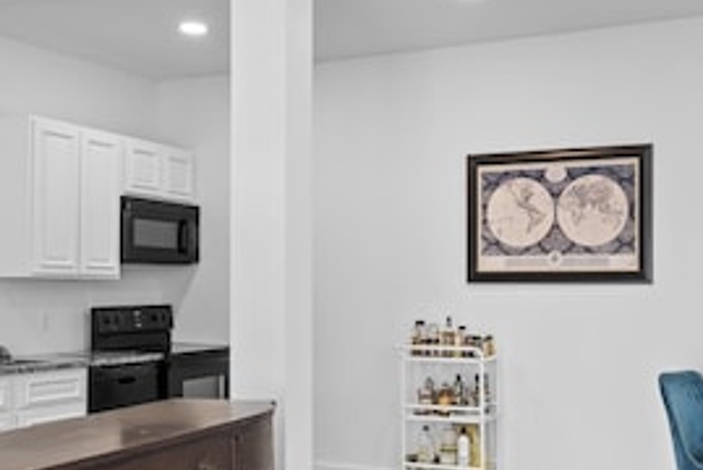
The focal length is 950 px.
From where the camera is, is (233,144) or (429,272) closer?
(233,144)

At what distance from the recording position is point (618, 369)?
5.07m

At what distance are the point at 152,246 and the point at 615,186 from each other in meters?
2.73

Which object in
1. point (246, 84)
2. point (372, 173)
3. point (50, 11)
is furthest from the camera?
point (372, 173)

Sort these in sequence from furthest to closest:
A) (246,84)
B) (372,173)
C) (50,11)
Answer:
(372,173)
(50,11)
(246,84)

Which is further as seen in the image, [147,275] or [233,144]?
[147,275]

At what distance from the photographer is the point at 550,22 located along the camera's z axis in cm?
508

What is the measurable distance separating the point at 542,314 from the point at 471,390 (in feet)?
1.90

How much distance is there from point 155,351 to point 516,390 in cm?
220

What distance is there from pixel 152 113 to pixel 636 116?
3.16 meters

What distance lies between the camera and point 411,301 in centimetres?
566

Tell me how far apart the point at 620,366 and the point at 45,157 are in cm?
323

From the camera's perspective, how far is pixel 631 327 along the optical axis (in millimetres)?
5047

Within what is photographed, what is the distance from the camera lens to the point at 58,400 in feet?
15.2

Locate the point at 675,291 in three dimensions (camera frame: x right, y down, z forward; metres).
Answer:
(1.69, 0.30, 4.96)

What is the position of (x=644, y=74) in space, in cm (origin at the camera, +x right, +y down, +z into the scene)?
(155, -84, 512)

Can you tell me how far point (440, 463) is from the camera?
5239 mm

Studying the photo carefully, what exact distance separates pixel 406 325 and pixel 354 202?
82 centimetres

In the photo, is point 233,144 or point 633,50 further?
point 633,50

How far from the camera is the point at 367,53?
5.77 metres

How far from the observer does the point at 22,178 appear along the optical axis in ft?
16.2

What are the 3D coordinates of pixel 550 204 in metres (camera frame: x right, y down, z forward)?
(1.10, -0.16, 5.29)

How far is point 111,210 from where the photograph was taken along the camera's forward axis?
17.9ft
